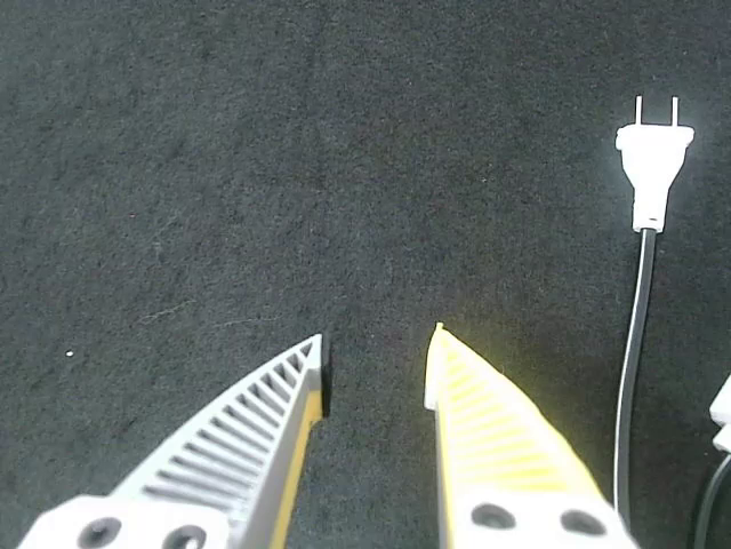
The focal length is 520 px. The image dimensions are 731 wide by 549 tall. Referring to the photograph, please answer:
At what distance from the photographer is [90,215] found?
218mm

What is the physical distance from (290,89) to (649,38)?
0.152m

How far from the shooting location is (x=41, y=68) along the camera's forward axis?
25.0 centimetres

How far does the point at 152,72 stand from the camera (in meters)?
0.241

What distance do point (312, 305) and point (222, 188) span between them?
0.065 metres

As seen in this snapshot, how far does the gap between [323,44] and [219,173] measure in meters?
0.077

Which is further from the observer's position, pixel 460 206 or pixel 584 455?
pixel 460 206

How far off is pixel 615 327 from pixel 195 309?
0.493 ft

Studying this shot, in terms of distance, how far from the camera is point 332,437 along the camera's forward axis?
176 mm

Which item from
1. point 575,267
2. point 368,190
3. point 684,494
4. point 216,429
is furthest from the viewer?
point 368,190

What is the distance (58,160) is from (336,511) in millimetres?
187

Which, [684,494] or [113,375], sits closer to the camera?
[684,494]

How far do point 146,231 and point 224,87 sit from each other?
0.074m

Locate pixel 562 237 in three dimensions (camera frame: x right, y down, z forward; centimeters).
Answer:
(7.7, -1.1, 19.1)

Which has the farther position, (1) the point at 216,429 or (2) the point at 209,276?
(2) the point at 209,276

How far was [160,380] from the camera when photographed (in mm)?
190

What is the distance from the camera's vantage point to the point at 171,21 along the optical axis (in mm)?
251

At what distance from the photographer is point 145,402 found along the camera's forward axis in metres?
0.188

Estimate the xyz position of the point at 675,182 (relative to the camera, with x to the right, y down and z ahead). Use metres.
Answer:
(0.119, -0.031, 0.193)

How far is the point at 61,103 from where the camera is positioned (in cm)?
24.1

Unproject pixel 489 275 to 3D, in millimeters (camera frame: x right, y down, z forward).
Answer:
(50, 3, 189)

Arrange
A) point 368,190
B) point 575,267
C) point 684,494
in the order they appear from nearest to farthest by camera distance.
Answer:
point 684,494, point 575,267, point 368,190

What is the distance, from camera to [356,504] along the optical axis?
16.8 centimetres
